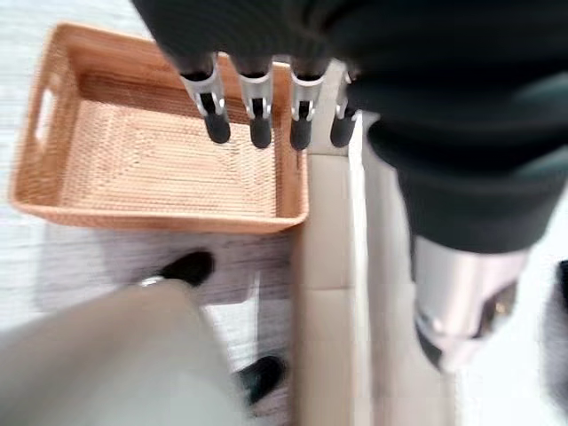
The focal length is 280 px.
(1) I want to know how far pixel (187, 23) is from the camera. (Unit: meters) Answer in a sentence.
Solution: Along the camera's viewing axis, pixel (187, 23) is 0.069 m out.
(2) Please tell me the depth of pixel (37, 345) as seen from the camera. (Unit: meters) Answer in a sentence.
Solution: Relative to the camera, pixel (37, 345) sits at a depth of 0.178 m.
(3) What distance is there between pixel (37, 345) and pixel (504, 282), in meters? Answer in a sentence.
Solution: Taking depth into account, pixel (37, 345) and pixel (504, 282) are 0.259 m apart.
